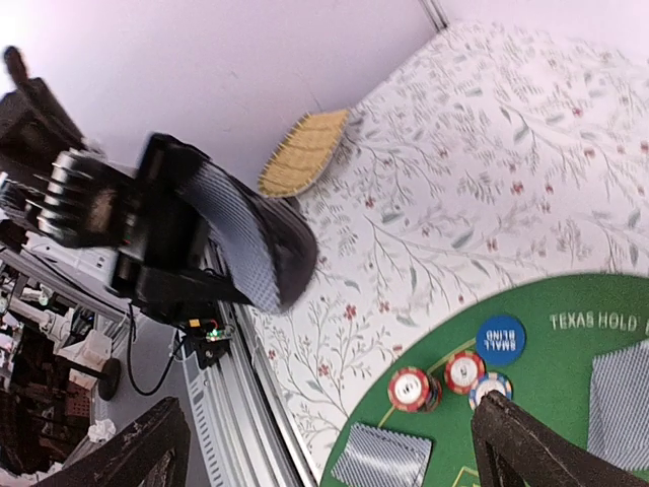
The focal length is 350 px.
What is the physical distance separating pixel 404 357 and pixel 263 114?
0.526m

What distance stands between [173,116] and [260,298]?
1.871 feet

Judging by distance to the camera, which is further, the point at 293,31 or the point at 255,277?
the point at 293,31

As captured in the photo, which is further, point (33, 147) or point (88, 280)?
point (88, 280)

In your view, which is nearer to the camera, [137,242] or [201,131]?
[137,242]

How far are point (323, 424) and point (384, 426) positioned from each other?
0.249 ft

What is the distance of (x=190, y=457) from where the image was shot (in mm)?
427

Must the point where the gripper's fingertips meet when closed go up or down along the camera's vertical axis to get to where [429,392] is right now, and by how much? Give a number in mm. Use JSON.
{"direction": "down", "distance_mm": 79}

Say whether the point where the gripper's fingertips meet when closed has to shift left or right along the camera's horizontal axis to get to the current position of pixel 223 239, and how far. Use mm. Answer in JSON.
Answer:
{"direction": "left", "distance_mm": 51}

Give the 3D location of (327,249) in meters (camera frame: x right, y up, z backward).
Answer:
(0.001, -0.011, -0.491)

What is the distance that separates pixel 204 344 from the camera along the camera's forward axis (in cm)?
51.4

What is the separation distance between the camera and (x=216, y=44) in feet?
1.763

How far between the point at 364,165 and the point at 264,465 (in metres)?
0.454

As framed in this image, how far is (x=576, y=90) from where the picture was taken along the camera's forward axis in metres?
0.360

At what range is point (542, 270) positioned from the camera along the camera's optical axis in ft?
0.971

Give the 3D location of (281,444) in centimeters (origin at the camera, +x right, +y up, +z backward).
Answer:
(-5.4, -24.5, -36.5)

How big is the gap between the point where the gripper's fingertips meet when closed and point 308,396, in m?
0.316

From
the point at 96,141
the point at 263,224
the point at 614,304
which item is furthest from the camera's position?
the point at 96,141

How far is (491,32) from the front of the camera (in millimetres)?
528

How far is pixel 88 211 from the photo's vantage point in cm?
10.8

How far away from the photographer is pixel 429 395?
0.895ft

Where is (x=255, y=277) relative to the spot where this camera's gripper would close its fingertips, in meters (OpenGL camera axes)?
(-0.031, 0.037, -0.046)

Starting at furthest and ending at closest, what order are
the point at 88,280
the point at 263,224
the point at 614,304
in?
1. the point at 88,280
2. the point at 614,304
3. the point at 263,224

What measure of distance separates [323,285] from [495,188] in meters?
0.252

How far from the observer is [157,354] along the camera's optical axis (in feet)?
2.016

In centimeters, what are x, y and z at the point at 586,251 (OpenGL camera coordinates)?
(25.6, -1.0, -27.4)

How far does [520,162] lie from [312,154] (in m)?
0.374
